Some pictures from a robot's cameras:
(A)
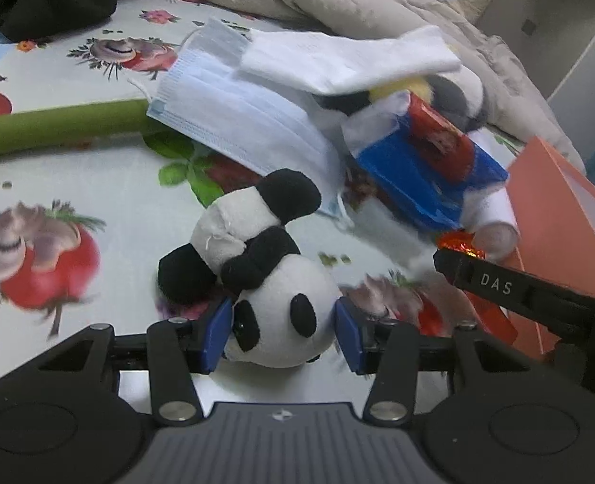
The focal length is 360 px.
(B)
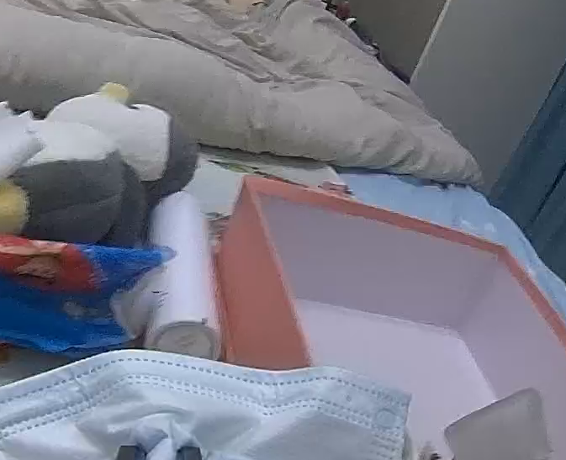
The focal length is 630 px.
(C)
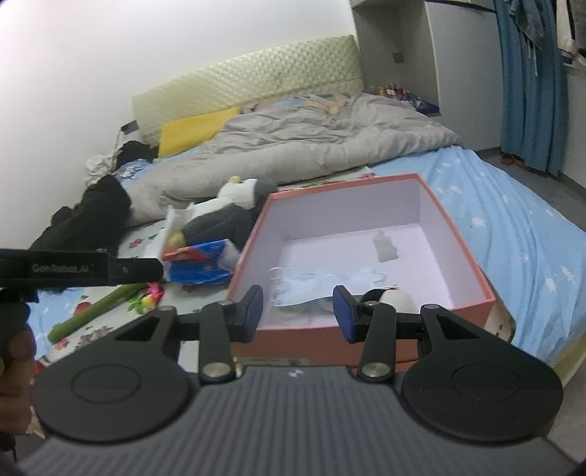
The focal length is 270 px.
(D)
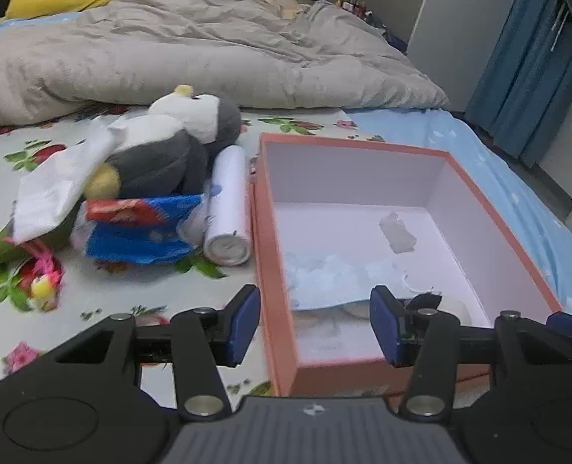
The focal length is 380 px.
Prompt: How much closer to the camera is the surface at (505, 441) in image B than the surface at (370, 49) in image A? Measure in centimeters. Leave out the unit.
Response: 9.7

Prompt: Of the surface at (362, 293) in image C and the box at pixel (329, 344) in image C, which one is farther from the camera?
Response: surface at (362, 293) in image C

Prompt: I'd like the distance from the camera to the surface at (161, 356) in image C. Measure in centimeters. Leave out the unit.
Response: 6.2

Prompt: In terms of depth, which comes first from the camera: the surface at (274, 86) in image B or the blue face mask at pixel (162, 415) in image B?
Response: blue face mask at pixel (162, 415) in image B

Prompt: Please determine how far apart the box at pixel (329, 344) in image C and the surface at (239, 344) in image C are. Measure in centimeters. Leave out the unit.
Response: 10.2

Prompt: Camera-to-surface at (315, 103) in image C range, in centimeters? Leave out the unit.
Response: 121.4

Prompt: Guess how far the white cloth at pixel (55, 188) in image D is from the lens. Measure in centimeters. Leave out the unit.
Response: 40.9

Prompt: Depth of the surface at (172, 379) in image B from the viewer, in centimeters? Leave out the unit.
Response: 16.9

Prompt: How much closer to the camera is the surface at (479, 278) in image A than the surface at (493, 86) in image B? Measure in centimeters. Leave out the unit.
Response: 207.2

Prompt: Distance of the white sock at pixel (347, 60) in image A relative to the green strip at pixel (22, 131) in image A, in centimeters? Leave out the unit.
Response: 26.3

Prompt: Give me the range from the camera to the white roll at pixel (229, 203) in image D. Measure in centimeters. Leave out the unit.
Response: 47.7

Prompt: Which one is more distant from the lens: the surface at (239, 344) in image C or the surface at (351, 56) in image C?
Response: surface at (351, 56) in image C

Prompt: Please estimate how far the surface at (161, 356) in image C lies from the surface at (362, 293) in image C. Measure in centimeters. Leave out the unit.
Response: 35.8

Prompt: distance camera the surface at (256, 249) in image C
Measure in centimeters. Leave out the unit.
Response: 43.8

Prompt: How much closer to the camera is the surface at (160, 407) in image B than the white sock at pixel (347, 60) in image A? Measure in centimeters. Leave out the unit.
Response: 11.7

